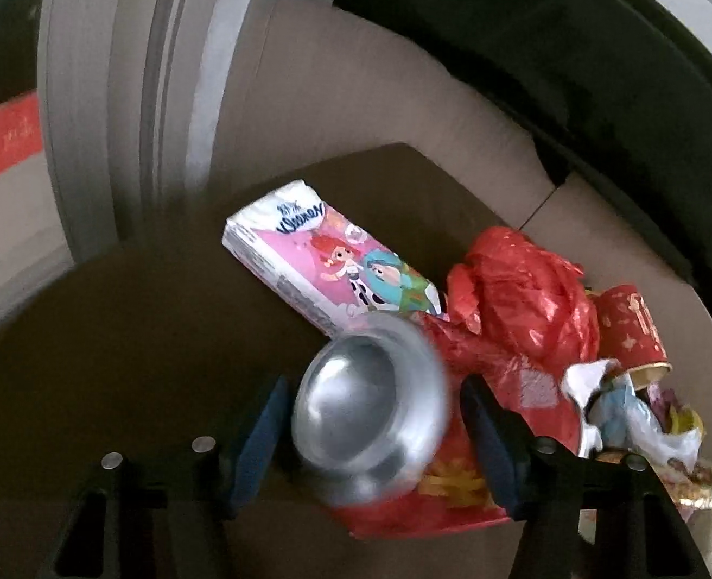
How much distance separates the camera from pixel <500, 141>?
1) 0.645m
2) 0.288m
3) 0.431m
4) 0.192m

2)

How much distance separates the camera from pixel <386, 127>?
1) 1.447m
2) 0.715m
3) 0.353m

3)

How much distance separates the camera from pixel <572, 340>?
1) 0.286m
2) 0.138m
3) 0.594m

2)

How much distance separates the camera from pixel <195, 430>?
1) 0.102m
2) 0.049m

1)

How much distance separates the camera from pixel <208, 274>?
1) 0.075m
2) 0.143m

2)

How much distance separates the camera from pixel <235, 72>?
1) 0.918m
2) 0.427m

2)

